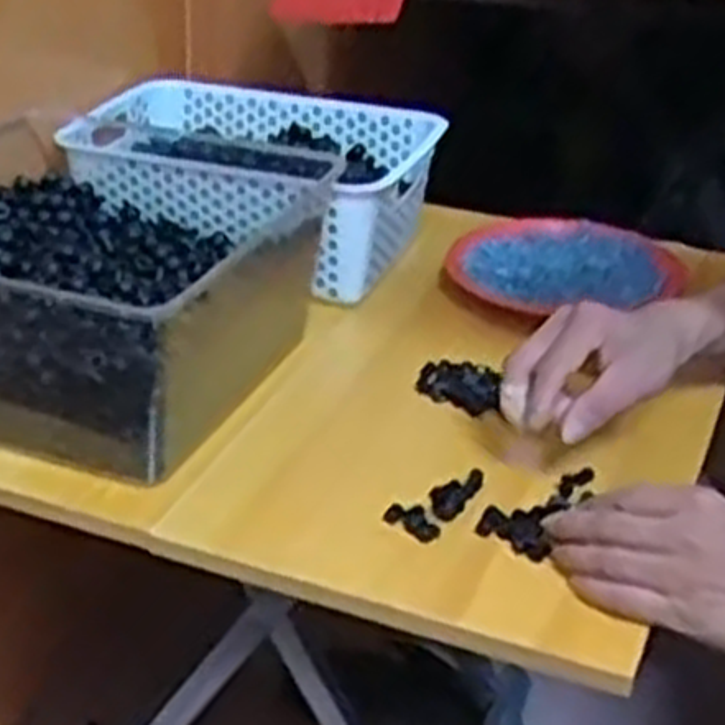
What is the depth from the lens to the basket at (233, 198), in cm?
112.5
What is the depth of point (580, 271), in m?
1.07
